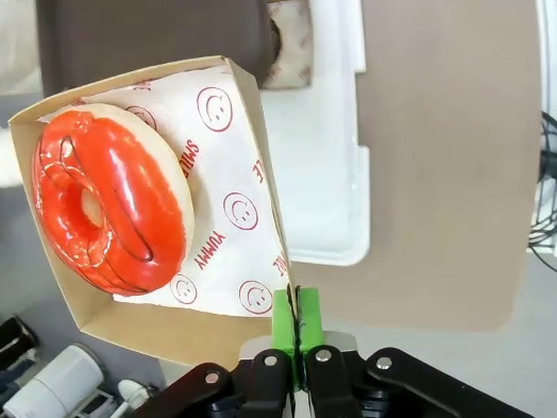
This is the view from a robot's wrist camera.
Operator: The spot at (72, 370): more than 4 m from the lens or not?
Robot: No
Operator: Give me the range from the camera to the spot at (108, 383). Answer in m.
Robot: Maybe 2.757 m.
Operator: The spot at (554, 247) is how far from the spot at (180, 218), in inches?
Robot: That's roughly 27.5 in.
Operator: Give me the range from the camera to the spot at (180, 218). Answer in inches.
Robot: 6.1 in from the camera.
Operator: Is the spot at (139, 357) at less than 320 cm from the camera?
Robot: Yes
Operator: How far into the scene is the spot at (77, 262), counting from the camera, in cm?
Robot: Roughly 17.2 cm from the viewpoint.
